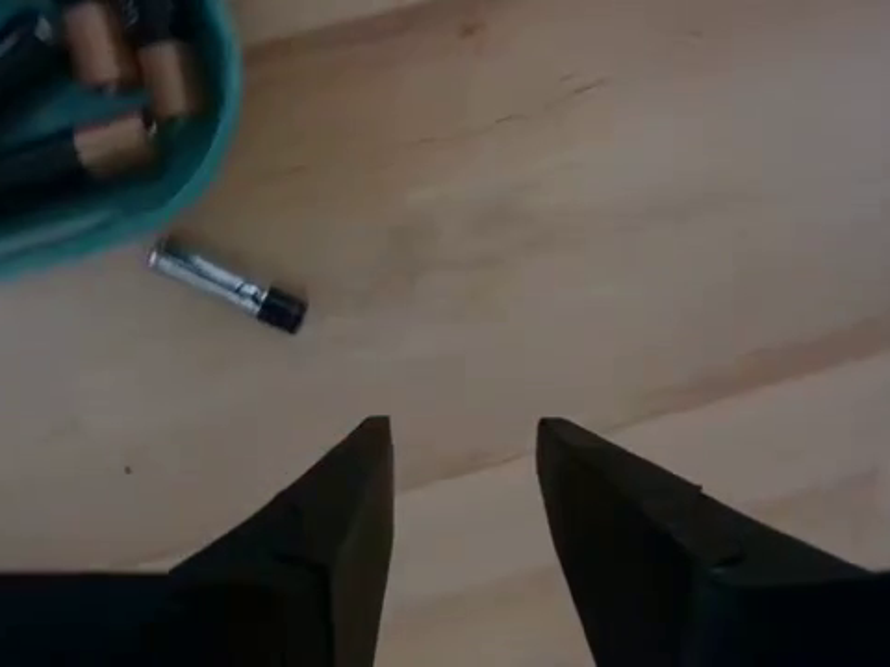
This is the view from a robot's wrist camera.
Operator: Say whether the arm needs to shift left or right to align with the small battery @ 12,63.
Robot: left
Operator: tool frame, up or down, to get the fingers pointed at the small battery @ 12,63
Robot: up
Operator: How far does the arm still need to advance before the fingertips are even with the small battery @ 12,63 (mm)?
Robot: 52
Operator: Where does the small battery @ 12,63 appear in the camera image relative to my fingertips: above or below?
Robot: above
